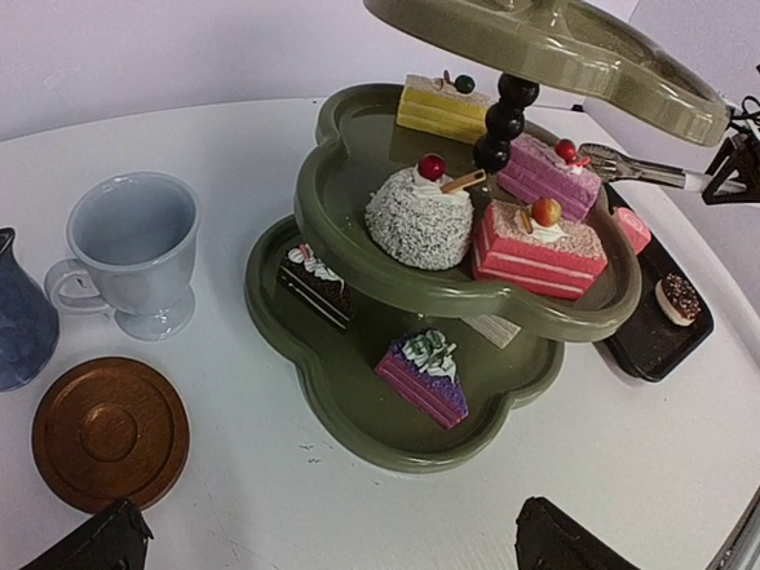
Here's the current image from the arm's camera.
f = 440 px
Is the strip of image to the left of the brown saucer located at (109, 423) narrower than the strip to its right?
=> yes
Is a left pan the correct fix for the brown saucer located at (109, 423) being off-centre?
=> yes
